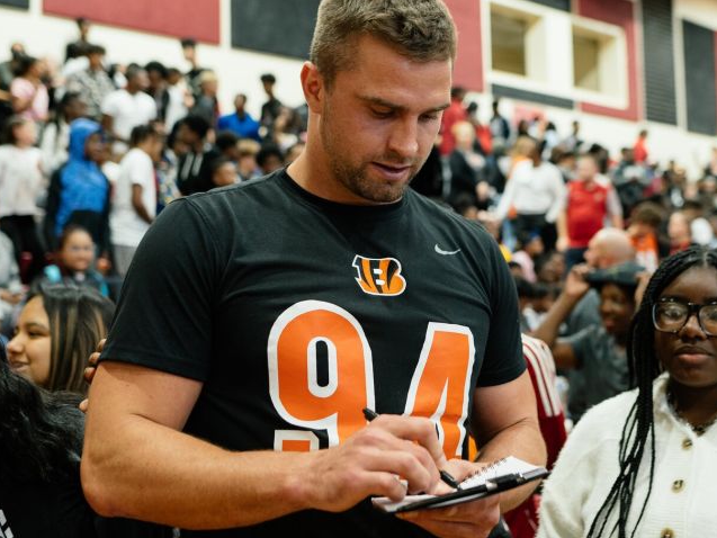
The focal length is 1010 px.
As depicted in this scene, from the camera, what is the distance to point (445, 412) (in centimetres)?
152

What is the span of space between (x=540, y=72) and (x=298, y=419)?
14.7 m

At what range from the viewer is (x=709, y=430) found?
1984 mm

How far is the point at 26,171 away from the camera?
756 cm

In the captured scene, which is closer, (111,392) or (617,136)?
(111,392)

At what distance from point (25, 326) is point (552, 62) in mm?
13643

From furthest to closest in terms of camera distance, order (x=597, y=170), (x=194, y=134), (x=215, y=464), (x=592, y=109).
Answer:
(x=592, y=109), (x=597, y=170), (x=194, y=134), (x=215, y=464)

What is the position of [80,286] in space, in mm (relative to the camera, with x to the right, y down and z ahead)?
(-807, 52, 2930)

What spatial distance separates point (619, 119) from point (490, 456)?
51.8 feet

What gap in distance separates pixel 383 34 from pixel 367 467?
25.4 inches

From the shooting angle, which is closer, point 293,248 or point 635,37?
point 293,248

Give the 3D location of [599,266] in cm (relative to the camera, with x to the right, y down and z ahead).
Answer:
(107, -1, 447)

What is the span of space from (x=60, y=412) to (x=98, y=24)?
31.3 ft

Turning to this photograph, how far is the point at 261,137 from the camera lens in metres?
9.41

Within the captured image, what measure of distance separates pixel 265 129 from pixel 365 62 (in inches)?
322

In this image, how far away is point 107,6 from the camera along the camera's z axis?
10879mm

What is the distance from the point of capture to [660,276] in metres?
2.12

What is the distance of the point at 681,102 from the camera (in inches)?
695

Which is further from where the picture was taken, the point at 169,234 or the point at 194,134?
the point at 194,134

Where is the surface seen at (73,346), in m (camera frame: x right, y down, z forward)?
(-0.77, 0.21, 2.71)

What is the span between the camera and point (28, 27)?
10.4m

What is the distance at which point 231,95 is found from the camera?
11812mm

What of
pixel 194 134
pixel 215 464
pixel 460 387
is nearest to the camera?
pixel 215 464
